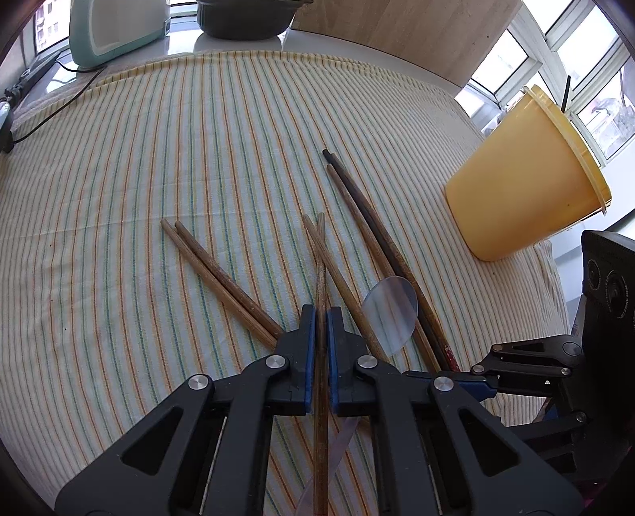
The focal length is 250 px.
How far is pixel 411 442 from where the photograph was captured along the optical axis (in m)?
0.045

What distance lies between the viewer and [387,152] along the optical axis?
0.205 m

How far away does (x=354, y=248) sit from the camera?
0.153 meters

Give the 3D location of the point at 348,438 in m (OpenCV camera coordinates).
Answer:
(0.016, 0.095, 0.105)

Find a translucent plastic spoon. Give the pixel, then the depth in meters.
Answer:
[389, 314], 0.138 meters

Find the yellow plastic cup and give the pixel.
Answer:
(527, 178)

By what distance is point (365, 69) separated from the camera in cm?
28.2

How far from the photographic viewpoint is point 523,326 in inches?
7.43

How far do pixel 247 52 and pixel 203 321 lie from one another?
29.1 centimetres

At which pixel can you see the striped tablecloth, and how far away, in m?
(158, 158), 0.131 m

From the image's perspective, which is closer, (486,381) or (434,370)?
(486,381)

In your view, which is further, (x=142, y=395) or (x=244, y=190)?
(x=244, y=190)

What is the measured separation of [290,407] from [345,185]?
0.142 m

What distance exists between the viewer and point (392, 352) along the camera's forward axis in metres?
0.130

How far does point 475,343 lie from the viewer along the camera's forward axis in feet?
0.521

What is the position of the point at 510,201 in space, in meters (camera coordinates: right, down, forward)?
(0.146, -0.042, 0.142)

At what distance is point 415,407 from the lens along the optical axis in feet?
0.208

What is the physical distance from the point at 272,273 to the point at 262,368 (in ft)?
0.204

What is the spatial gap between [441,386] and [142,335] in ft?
0.423

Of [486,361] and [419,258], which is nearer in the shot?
[486,361]
